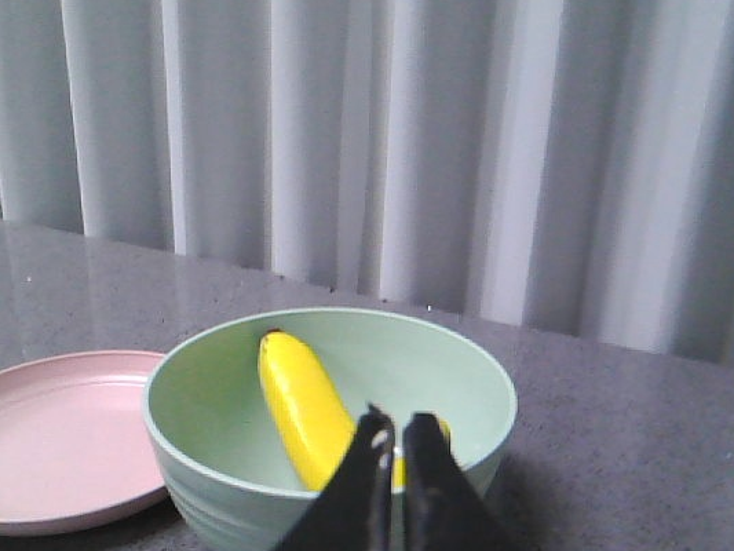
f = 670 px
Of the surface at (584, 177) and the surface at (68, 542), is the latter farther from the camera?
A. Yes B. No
B.
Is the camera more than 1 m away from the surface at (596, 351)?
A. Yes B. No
B.
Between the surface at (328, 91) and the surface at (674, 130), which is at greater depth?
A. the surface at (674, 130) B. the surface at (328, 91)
B.
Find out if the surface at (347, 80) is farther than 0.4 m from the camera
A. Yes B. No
A.
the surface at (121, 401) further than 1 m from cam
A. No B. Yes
A.
